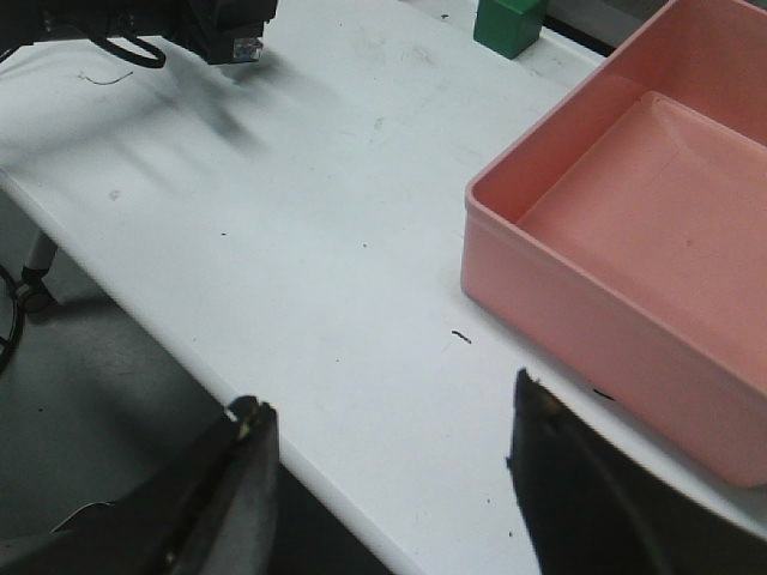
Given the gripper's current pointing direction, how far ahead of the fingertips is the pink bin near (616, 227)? 34.4 centimetres
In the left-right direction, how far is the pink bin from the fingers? right 17.7 centimetres
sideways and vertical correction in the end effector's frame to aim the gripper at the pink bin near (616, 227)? right 17.7 centimetres and down 5.6 centimetres
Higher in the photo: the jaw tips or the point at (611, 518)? the jaw tips
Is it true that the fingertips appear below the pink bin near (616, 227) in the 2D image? yes
